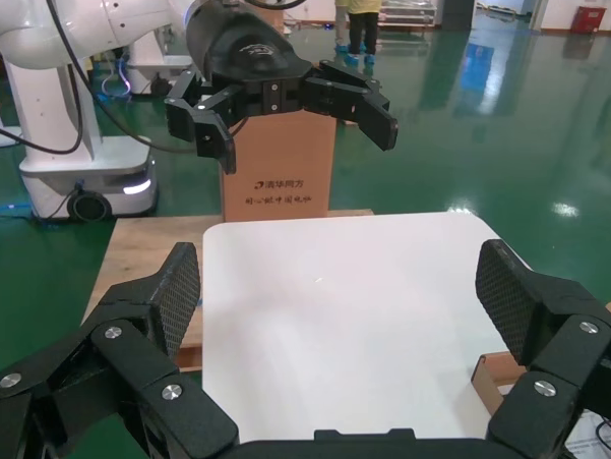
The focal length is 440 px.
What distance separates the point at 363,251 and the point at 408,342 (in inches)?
8.47

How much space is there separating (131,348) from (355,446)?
0.171 ft

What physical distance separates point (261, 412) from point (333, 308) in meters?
0.20

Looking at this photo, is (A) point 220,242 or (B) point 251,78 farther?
(A) point 220,242

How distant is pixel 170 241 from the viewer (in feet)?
4.83

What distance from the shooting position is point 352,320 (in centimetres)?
65.6

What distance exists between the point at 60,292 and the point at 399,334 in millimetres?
1093

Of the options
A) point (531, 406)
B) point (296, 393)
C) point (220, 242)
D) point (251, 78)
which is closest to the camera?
point (531, 406)

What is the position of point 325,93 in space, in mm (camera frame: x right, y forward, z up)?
(14, 301, 93)

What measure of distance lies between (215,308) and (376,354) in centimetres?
25.1

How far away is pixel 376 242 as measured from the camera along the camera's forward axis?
817 millimetres

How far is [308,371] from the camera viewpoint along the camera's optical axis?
1.900 ft

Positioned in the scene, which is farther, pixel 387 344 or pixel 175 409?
pixel 387 344

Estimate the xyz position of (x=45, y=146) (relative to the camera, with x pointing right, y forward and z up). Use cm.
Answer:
(-83.8, 143.7, 26.9)

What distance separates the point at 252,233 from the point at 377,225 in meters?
0.24

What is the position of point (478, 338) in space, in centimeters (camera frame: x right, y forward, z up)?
(24.7, 62.6, -15.5)

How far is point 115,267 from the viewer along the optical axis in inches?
53.73

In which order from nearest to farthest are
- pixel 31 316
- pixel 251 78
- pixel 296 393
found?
pixel 251 78 < pixel 296 393 < pixel 31 316

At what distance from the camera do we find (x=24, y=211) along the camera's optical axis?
5.561 ft

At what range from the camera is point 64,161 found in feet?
4.93

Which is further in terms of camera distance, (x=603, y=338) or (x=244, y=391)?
(x=244, y=391)

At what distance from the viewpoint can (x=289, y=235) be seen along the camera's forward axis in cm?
84.3

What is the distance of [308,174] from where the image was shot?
1.37 m
